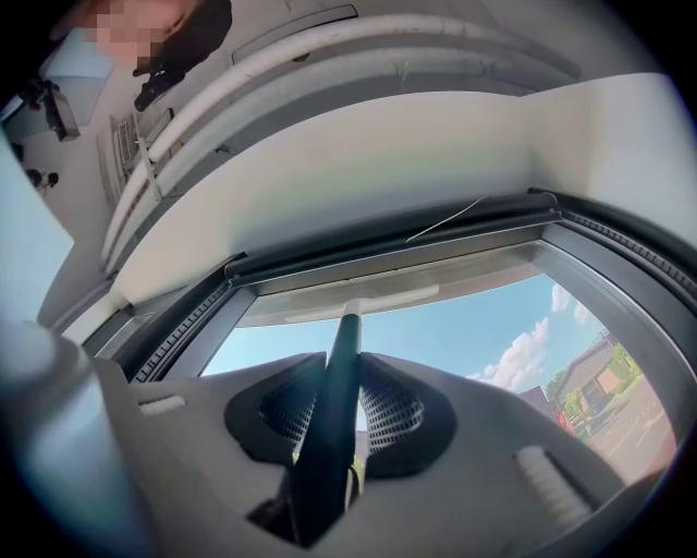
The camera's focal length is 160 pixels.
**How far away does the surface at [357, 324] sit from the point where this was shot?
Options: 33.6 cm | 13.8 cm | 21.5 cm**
13.8 cm

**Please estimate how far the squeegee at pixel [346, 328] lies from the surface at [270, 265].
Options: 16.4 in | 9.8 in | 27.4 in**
9.8 in

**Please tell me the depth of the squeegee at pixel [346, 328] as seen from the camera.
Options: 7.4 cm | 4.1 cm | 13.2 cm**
13.2 cm

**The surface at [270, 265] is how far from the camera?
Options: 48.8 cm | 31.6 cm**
31.6 cm

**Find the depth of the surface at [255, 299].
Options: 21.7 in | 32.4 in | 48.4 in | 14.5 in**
14.5 in

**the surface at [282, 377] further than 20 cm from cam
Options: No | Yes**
No

